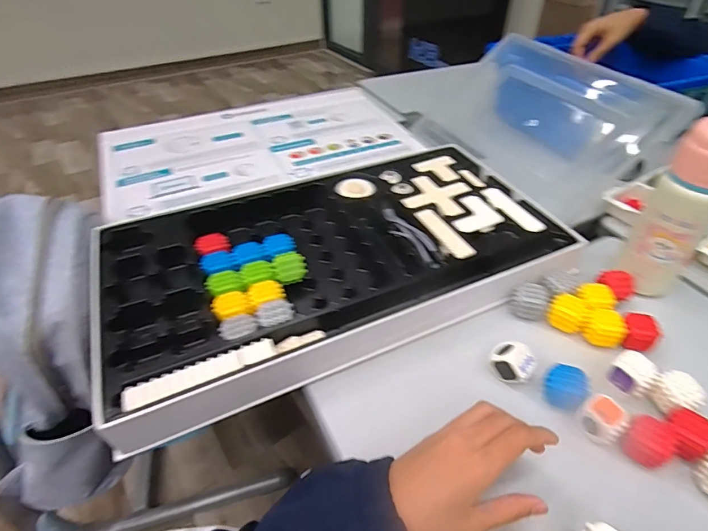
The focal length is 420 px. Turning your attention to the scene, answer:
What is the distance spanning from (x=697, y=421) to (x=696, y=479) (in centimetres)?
4.9

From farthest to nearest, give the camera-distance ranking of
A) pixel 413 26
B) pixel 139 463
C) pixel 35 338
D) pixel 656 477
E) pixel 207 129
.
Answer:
pixel 413 26
pixel 139 463
pixel 207 129
pixel 35 338
pixel 656 477

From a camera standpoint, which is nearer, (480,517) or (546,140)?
(480,517)

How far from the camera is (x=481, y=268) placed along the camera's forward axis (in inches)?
19.41

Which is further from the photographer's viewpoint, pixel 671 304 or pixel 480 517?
pixel 671 304

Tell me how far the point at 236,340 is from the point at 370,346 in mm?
139

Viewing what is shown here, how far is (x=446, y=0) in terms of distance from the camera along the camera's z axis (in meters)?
2.024

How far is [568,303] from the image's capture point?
18.14 inches

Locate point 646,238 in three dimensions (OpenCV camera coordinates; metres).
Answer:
(0.341, -0.032, 0.463)

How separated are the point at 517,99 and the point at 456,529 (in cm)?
72.3

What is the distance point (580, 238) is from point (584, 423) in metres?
0.237

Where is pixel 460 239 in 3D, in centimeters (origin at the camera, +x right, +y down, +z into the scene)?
(13.5, -3.3, 52.0)

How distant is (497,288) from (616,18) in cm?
66.3

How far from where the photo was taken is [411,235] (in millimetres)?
516

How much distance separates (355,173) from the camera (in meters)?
0.648

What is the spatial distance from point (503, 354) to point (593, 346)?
0.120 meters

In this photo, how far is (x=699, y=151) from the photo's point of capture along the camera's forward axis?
396 mm

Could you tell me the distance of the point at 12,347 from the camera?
463 millimetres

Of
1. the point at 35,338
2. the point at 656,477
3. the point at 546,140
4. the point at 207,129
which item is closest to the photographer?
the point at 656,477

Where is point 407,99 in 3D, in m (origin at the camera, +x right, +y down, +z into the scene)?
(0.123, -0.373, 0.934)

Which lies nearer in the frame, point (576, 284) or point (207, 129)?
point (576, 284)

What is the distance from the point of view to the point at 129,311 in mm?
445

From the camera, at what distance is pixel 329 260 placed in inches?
22.09
